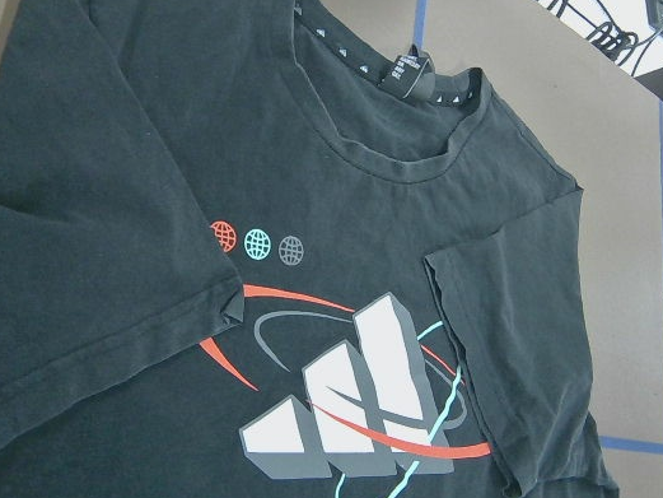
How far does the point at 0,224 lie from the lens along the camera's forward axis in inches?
9.97

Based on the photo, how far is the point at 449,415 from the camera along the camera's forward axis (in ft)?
1.373

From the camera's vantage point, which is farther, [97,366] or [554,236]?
[554,236]

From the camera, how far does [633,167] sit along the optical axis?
0.649 meters

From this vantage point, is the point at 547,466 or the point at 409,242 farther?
the point at 547,466

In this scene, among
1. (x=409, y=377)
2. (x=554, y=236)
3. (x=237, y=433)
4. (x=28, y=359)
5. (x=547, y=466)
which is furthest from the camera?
(x=554, y=236)

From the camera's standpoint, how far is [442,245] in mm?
439

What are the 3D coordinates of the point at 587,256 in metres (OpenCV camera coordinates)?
(0.241, 0.007, 0.565)

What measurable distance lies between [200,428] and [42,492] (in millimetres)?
78

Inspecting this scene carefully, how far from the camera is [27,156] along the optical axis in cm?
26.5

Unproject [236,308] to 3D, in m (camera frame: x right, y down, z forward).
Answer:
(-0.052, 0.033, 0.324)

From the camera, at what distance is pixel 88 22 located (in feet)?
0.943

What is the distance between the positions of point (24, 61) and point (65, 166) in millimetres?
52

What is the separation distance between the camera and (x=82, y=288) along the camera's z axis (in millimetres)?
276

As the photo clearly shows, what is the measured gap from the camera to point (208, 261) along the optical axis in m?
0.320

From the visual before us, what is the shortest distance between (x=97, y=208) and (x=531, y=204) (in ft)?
1.203

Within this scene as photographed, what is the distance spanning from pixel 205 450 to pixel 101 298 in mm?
95

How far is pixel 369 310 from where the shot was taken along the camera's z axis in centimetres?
38.8

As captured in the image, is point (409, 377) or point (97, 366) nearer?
point (97, 366)

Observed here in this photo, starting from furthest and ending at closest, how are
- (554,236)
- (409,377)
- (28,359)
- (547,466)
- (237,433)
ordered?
(554,236), (547,466), (409,377), (237,433), (28,359)

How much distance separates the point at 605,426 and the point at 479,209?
0.237m

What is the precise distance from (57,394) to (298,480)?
0.144 m

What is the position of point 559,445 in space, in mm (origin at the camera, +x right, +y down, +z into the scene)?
(175, 151, 464)
